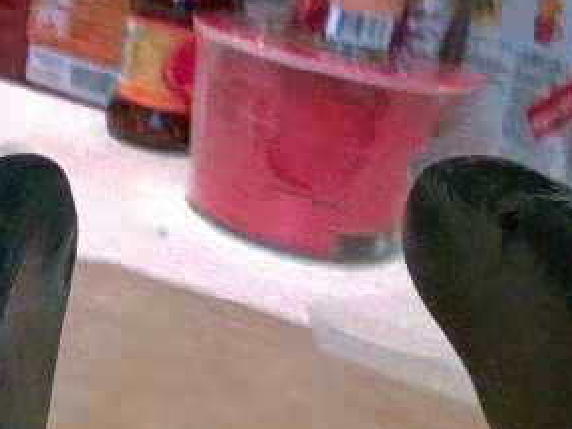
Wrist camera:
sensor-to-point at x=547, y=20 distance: 39cm
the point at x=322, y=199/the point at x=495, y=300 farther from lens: the point at x=322, y=199
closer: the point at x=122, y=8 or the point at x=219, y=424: the point at x=219, y=424
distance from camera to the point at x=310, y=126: 32cm
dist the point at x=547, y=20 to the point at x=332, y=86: 14cm
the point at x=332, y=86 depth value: 31cm
